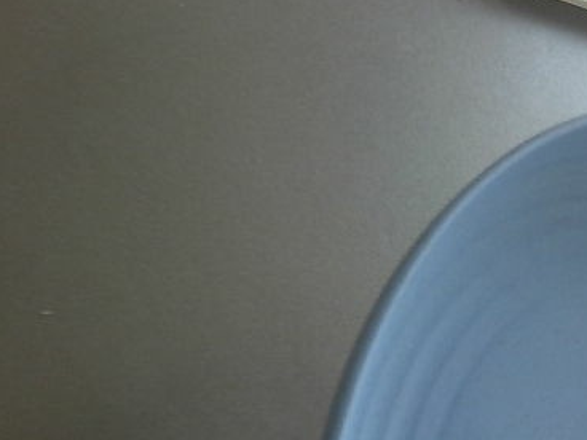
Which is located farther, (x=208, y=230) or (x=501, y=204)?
(x=208, y=230)

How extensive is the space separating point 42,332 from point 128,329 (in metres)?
0.026

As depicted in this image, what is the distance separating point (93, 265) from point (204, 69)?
77 millimetres

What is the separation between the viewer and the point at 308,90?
27.3 centimetres

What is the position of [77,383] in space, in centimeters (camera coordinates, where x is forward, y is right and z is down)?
(21.3, -6.2, 4.7)

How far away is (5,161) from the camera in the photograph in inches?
8.18

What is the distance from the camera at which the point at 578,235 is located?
0.675 ft

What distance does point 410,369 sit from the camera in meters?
0.185

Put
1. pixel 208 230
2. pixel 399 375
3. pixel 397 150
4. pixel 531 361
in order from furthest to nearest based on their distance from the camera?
pixel 397 150 → pixel 208 230 → pixel 531 361 → pixel 399 375

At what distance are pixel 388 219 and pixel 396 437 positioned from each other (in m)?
0.116

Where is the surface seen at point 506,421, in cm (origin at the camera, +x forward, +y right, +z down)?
(20.2, 5.6, 5.4)

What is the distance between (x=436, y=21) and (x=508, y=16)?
4.7cm

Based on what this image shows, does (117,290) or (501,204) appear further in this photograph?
(117,290)

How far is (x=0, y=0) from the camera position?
0.212m

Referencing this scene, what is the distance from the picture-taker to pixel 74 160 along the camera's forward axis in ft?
0.721

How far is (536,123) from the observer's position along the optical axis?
1.127ft

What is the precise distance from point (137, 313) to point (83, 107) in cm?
6.5

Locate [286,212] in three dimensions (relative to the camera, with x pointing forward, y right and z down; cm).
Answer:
(26.0, -0.3, -0.3)

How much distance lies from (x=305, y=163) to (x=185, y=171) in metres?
0.048

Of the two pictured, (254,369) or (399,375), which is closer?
(399,375)

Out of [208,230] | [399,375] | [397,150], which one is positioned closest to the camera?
[399,375]

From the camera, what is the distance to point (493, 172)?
0.574 ft

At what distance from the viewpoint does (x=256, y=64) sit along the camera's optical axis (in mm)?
261
